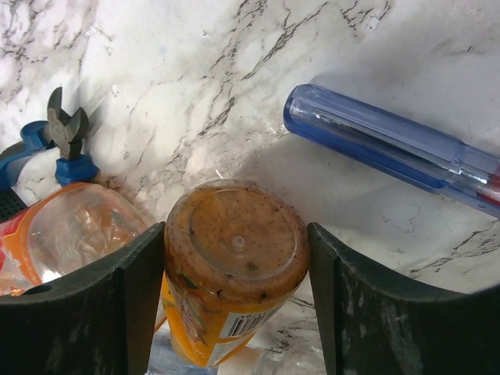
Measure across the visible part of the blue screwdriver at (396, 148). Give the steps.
Real span: about 2.1 cm
Edge pixels: (387, 172), (408, 119)
Span in the image = sqrt((408 - 387)^2 + (172 - 119)^2) = 57 px
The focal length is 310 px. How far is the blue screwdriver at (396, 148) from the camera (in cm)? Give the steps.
Distance = focal length * real span / span in the image = 310 * 2.1 / 57 = 11.4 cm
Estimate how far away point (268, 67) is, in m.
0.139
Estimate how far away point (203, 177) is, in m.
0.178
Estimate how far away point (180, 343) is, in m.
0.157
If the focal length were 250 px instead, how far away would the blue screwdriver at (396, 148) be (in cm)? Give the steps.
Distance = focal length * real span / span in the image = 250 * 2.1 / 57 = 9.2 cm
